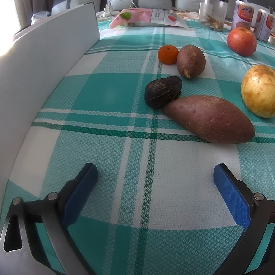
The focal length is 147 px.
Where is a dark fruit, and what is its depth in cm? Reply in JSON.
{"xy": [162, 91], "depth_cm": 13.5}
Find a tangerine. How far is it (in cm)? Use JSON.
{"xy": [167, 54], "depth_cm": 19.4}
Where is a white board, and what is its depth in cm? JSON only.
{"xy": [36, 62], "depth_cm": 13.2}
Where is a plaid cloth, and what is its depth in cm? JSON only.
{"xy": [113, 91], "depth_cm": 17.0}
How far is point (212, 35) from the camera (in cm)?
30.4
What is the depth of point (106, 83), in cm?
18.1
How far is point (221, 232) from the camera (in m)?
0.079
